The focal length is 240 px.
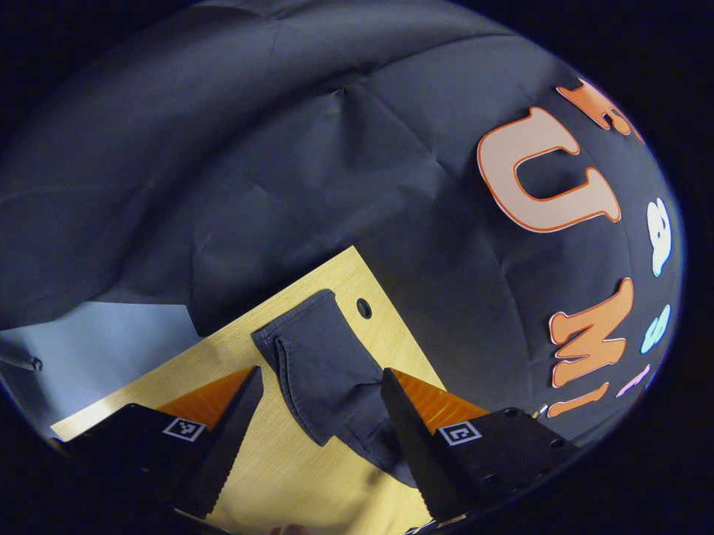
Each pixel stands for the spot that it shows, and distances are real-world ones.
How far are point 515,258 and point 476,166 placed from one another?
0.27 metres

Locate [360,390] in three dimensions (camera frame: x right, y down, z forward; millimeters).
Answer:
(14, 272, 410)

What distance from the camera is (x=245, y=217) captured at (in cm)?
62.4

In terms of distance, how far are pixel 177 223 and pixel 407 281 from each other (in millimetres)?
711

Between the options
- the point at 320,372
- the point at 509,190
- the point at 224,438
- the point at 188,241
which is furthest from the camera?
the point at 188,241

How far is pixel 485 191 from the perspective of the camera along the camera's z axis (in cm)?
49.7

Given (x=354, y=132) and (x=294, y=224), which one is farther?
(x=294, y=224)

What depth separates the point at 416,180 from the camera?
1.877 feet

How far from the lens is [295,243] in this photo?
72.5 cm

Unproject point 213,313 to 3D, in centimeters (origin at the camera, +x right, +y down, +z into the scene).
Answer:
(-56.4, 21.1, 80.5)

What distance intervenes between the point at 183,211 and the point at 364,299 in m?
0.58

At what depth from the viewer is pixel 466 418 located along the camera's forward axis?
0.07 m

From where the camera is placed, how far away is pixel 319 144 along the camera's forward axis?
538 millimetres

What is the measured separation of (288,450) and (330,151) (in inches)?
28.44

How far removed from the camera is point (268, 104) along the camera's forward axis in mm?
357

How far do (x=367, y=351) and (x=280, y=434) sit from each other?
0.29 meters

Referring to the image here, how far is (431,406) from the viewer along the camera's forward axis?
91 mm

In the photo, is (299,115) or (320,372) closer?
(320,372)

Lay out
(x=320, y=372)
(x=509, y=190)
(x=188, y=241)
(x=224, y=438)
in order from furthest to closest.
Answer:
(x=188, y=241), (x=509, y=190), (x=320, y=372), (x=224, y=438)

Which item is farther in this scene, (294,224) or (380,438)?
(294,224)

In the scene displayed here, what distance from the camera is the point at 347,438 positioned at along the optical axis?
1.035 ft

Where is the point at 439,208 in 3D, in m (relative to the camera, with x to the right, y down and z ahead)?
(0.220, -0.173, 0.580)

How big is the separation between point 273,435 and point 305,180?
2.161 feet
